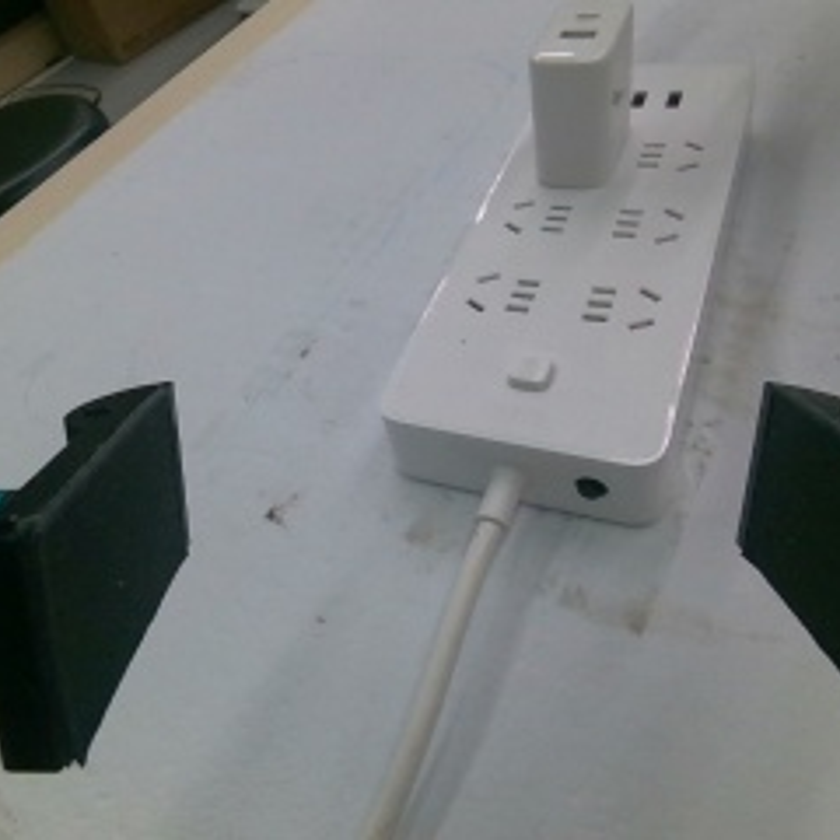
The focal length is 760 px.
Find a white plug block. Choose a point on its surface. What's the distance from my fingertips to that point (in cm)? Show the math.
Where the fingertips would meet: at (460, 470), depth: about 11.4 cm
White plug block: at (540, 372), depth: about 22.7 cm
Forward = object depth - fingertip depth = 22.7 - 11.4 = 11.3 cm
Right of the fingertips: about 3.3 cm
Down from the fingertips: about -2.2 cm
Total distance = sqrt(forward^2 + right^2 + down^2) = sqrt(11.3^2 + 3.3^2 + (-2.2)^2) = 12.0 cm
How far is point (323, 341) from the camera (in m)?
0.305
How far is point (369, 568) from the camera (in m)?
0.234
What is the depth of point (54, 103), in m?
1.140
